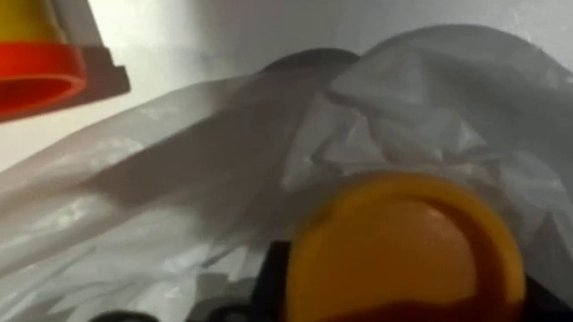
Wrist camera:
### Estimate how far from the lens the spot at (538, 259) is. A rough figure will do.
Approximately 15 cm

### Guess how far the spot at (163, 263) is from the lens. A rough figure will do.
Approximately 15 cm

### Tell me how far into the scene the spot at (442, 215) sits, measured from the camera. A rough figure will do.
Approximately 14 cm

